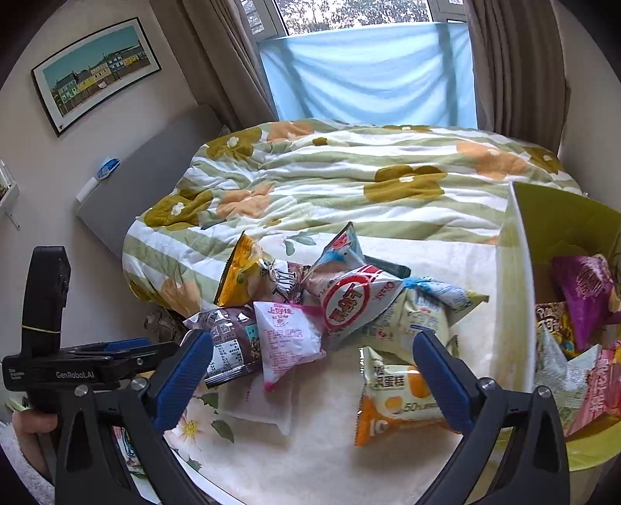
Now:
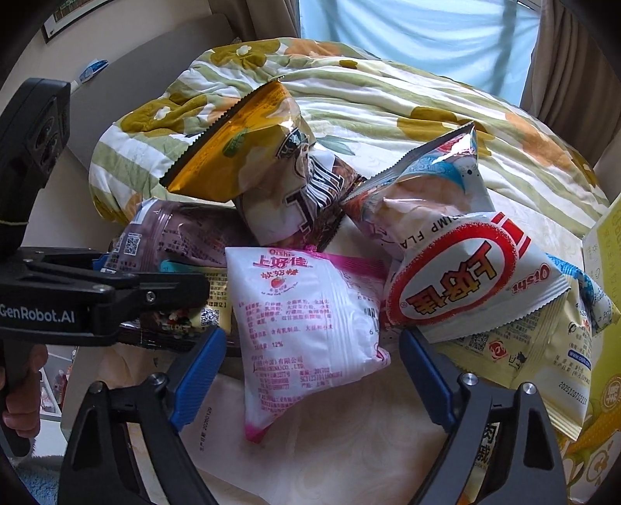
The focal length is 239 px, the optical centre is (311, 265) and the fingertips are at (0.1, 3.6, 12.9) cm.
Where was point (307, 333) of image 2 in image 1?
[293, 342]
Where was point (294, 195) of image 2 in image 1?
[274, 290]
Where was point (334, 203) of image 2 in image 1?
[295, 285]
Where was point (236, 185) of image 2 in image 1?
[248, 294]
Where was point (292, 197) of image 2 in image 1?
[274, 291]
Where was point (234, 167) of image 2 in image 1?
[244, 287]
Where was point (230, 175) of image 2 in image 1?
[244, 291]
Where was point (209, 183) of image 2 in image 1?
[236, 297]
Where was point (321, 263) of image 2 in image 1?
[297, 311]
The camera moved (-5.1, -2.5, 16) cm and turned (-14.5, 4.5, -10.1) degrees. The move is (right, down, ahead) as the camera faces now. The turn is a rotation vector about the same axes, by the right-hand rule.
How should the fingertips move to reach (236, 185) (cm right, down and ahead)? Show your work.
In image 1: (248, 294)
Lens distortion: too large to triangulate
Depth by eye ≈ 12.1 cm
Right of the camera ≈ -4.1 cm
Down from the camera ≈ -4.4 cm
Offset = (right, down, depth) - fingertips = (-4.1, -4.4, 12.1) - (0.1, 3.6, 12.9) = (-4.2, -8.0, -0.8) cm
Would closing now pinch that exact spot? no
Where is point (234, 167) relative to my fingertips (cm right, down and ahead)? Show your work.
In image 1: (244, 287)
Lens distortion: too large to triangulate
Depth by eye ≈ 11.5 cm
Right of the camera ≈ -4.1 cm
Down from the camera ≈ -5.2 cm
Offset = (right, down, depth) - fingertips = (-4.1, -5.2, 11.5) - (0.1, 3.6, 12.9) = (-4.2, -8.8, -1.4) cm
Would closing now pinch that exact spot? no
